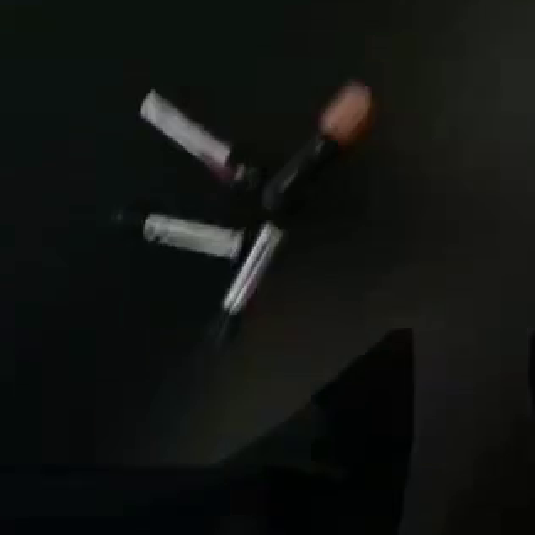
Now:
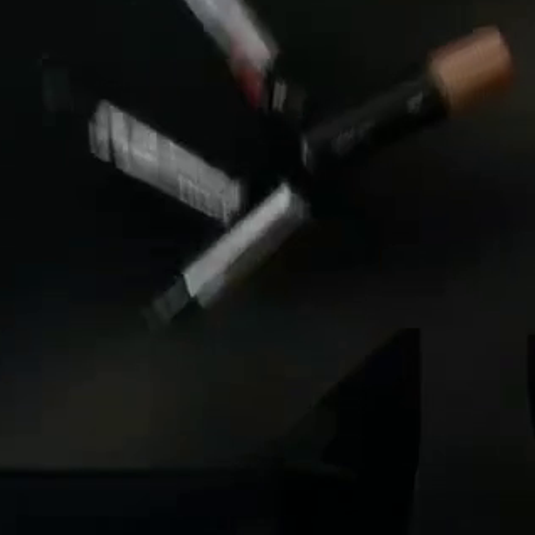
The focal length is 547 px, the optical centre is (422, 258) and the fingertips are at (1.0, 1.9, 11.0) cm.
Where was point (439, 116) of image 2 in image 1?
[340, 151]
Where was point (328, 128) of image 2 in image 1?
[275, 180]
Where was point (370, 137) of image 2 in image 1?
[302, 177]
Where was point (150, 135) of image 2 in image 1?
[177, 223]
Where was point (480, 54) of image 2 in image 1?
[351, 102]
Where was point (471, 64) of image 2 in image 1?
[348, 111]
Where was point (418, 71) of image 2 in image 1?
[317, 127]
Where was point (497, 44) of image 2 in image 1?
[359, 92]
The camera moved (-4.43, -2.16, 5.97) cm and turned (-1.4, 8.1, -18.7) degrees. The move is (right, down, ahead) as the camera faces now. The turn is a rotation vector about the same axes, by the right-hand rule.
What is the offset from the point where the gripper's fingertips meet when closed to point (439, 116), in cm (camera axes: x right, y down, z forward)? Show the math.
Same point in image 1: (340, 151)
Lens distortion: small
Without the rotation = (340, 151) rotated by (1.4, -8.1, 18.7) degrees = (302, 100)
Parallax in x = 302 - 439 = -137 px
Pixels from centre = 302 - 422 = -120 px
Depth = (focal length * move right - pixels from centre * move ahead) / parallax = (547 * (-4.43) - (-120) * 5.97) / (-137) = (-2423.21 - (-716.4)) / (-137) = -1706.81 / (-137) = 12.5 cm
Right of the camera = (x - centre x) * depth / focal length = (439 - 422) * 12.5 / 547 = 0.4 cm
Down from the camera = (y - centre y) * depth / focal length = (116 - 258) * 12.5 / 547 = -3.2 cm
From the fingertips = (right, down, depth) - fingertips = (0.4, -3.2, 12.5) - (1.0, 1.9, 11.0) = (-0.6, -5.1, 1.5) cm
If I closed now, would that point be between the fingertips? no
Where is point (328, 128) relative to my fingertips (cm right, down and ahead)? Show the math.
Same point in image 1: (275, 180)
Lens distortion: small
Without the rotation = (275, 180) rotated by (1.4, -8.1, 18.7) degrees = (226, 104)
Parallax in x = 226 - 328 = -102 px
Pixels from centre = 226 - 422 = -196 px
Depth = (focal length * move right - pixels from centre * move ahead) / parallax = (547 * (-4.43) - (-196) * 5.97) / (-102) = (-2423.21 - (-1170.12)) / (-102) = -1253.09 / (-102) = 12.3 cm
Right of the camera = (x - centre x) * depth / focal length = (328 - 422) * 12.3 / 547 = -2.1 cm
Down from the camera = (y - centre y) * depth / focal length = (128 - 258) * 12.3 / 547 = -2.9 cm
From the fingertips = (right, down, depth) - fingertips = (-2.1, -2.9, 12.3) - (1.0, 1.9, 11.0) = (-3.1, -4.8, 1.3) cm
If I closed now, would that point be between the fingertips? no
